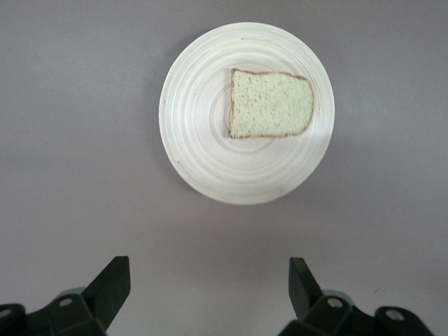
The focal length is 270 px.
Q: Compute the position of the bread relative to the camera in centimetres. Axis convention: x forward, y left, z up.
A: (46.6, -8.1, 11.6)
